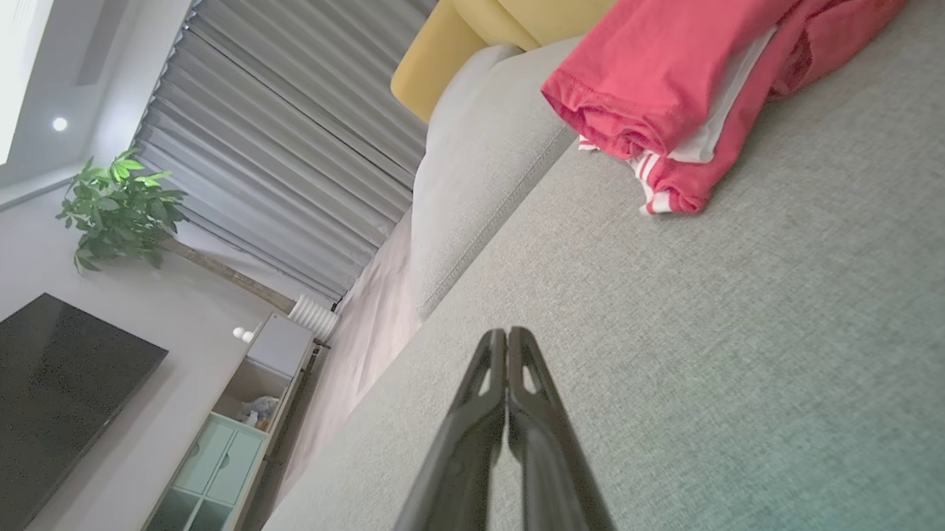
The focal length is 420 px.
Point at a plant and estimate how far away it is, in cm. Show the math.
Location: (122, 207)
Edge pixels: (115, 156), (124, 258)
Span in the image = sqrt((124 - 115)**2 + (258 - 156)**2) = 102 px
Actual span ~ 68.9 cm
Distance = focal length * actual span / span in the image = 420 * 68.9 / 102 = 283.7 cm
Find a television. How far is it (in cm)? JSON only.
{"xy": [37, 409], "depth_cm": 184.8}
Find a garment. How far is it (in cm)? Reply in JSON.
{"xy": [706, 64], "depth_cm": 17.7}
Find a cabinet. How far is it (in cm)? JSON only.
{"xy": [232, 443], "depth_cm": 213.3}
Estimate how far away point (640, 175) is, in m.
0.230
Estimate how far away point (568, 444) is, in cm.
7.0
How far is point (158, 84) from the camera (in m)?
2.990
